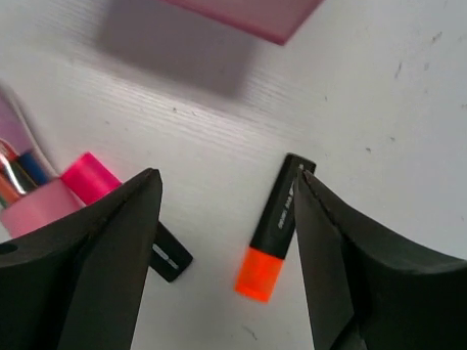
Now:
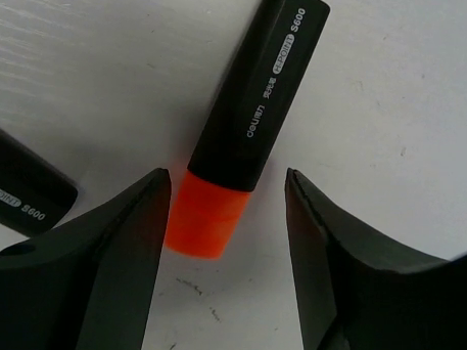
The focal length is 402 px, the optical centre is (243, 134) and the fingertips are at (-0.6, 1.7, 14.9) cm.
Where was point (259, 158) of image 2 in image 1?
[286, 238]
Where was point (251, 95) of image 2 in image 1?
[279, 206]
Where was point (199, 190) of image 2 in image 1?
[255, 257]
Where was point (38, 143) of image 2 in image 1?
[173, 229]
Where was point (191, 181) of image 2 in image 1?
[251, 252]
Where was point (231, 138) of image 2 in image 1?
[270, 227]
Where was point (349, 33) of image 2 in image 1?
[330, 177]
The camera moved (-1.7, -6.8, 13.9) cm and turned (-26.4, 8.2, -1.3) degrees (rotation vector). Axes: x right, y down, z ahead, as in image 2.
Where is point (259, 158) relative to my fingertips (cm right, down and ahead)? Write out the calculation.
In image 1: (286, 238)
Lens distortion: small
Corrected for the turn = (286, 238) rotated by (26.4, -8.2, 1.3) degrees = (227, 49)
Parallax in y = 49 - 158 = -109 px
Pixels from centre = 49 - 134 = -85 px
Depth = (focal length * move down - pixels from centre * move ahead) / parallax = (402 * (-6.8) - (-85) * 13.9) / (-109) = (-2733.6 - (-1181.5)) / (-109) = -1552.1 / (-109) = 14.2 cm
Right of the camera = (x - centre x) * depth / focal length = (259 - 243) * 14.2 / 402 = 0.6 cm
Down from the camera = (y - centre y) * depth / focal length = (158 - 134) * 14.2 / 402 = 0.8 cm
Offset = (right, down, depth) - fingertips = (0.6, 0.8, 14.2) - (-0.6, 1.7, 14.9) = (1.2, -0.9, -0.7) cm
Would closing now pinch that exact spot? maybe
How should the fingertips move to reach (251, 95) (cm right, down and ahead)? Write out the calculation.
In image 1: (279, 206)
Lens distortion: small
Corrected for the turn = (279, 206) rotated by (26.4, -8.2, 1.3) degrees = (221, 17)
Parallax in y = 17 - 95 = -78 px
Pixels from centre = 17 - 134 = -117 px
Depth = (focal length * move down - pixels from centre * move ahead) / parallax = (402 * (-6.8) - (-117) * 13.9) / (-78) = (-2733.6 - (-1626.3)) / (-78) = -1107.3 / (-78) = 14.2 cm
Right of the camera = (x - centre x) * depth / focal length = (251 - 243) * 14.2 / 402 = 0.3 cm
Down from the camera = (y - centre y) * depth / focal length = (95 - 134) * 14.2 / 402 = -1.4 cm
Offset = (right, down, depth) - fingertips = (0.3, -1.4, 14.2) - (-0.6, 1.7, 14.9) = (0.9, -3.1, -0.7) cm
Would closing now pinch that exact spot? no
